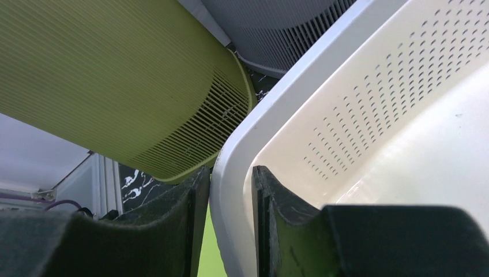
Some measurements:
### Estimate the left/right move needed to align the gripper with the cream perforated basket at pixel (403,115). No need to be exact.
Right by 15 cm

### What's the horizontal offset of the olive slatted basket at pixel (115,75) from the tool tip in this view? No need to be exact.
Left by 12 cm

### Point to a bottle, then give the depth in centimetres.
No bottle visible

